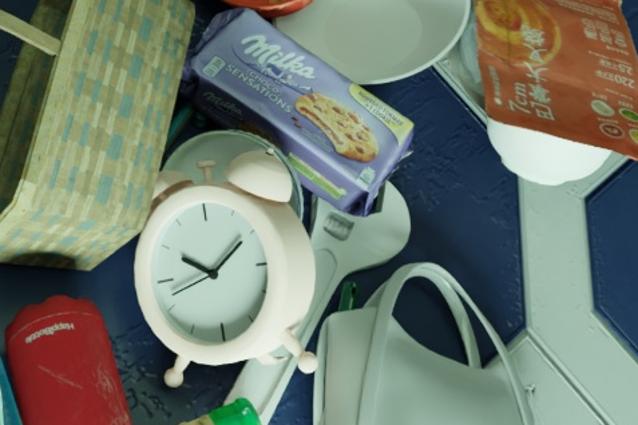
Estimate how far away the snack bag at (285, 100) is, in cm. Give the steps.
Edges: (195, 43), (390, 176)
Real span ≈ 19.6 cm
Span in the image = √((390 - 195)² + (176 - 43)²) = 236 px
Focal length ≈ 1230 px
Depth = focal length × real span / span in the image = 1230 × 19.6 / 236 = 102.2 cm
